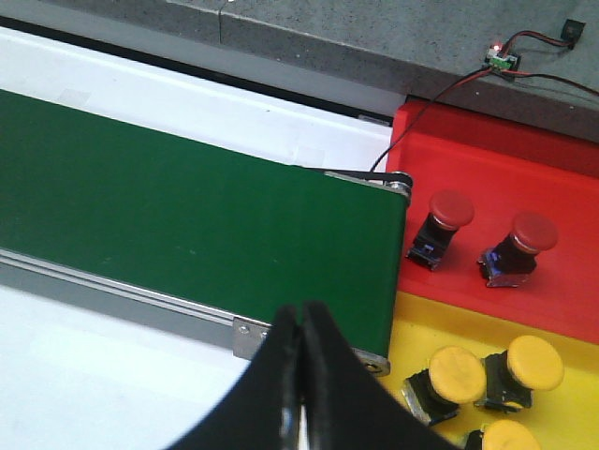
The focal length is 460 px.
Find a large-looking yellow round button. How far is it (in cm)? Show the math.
Position in the image: (456, 372)
Endpoints: (429, 375), (485, 375)
Apparent span = 485 - 429 = 56 px
Actual span ≈ 3.7 cm
Depth = focal length × actual span / apparent span = 460 × 3.7 / 56 = 30.4 cm
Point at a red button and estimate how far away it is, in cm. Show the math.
Position in the image: (452, 208)
Endpoints: (430, 198), (471, 219)
Apparent span = √((471 - 430)² + (219 - 198)²) = 46 px
Actual span ≈ 3.7 cm
Depth = focal length × actual span / apparent span = 460 × 3.7 / 46 = 37.0 cm
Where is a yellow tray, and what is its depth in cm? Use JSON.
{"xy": [562, 417], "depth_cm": 37.1}
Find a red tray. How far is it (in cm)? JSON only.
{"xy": [447, 152], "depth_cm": 53.8}
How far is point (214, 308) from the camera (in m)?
0.323
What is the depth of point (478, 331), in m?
0.395
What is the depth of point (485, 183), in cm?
51.4
